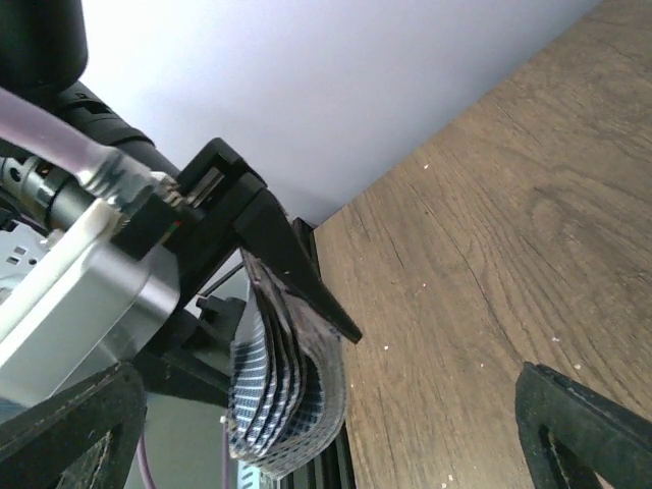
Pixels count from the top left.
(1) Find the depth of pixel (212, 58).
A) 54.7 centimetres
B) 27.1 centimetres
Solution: A) 54.7 centimetres
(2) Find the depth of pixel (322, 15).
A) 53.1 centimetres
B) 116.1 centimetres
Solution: A) 53.1 centimetres
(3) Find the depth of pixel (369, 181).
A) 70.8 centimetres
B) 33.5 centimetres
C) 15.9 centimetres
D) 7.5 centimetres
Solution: A) 70.8 centimetres
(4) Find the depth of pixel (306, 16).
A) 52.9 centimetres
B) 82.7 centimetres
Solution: A) 52.9 centimetres
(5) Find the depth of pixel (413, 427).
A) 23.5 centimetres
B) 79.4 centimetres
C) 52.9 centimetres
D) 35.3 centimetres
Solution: D) 35.3 centimetres
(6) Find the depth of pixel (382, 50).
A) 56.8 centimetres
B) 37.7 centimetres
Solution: A) 56.8 centimetres
